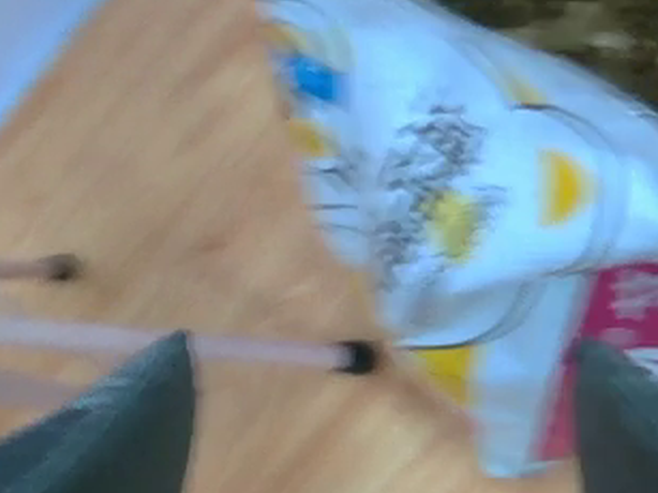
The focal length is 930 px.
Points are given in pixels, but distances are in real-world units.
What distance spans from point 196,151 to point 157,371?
0.522 m

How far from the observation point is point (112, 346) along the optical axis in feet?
1.408

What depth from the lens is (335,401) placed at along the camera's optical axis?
53.2 centimetres

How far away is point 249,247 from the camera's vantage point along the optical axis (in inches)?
23.34

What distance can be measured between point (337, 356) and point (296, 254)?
91mm

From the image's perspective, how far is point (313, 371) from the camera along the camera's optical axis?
545mm

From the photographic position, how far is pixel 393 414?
51.2 cm

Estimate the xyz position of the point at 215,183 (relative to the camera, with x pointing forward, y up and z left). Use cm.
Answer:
(62.2, 4.2, 7.4)

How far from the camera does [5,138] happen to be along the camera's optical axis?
2.434 feet

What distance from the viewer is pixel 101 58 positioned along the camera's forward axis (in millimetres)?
712

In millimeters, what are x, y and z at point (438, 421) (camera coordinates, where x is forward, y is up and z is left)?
(498, -94, -60)

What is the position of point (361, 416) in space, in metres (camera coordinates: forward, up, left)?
(0.522, -0.096, -0.019)

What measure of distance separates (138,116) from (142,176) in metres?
0.049

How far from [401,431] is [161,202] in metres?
0.242

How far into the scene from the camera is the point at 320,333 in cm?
55.0

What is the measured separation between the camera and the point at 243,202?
60.6 centimetres
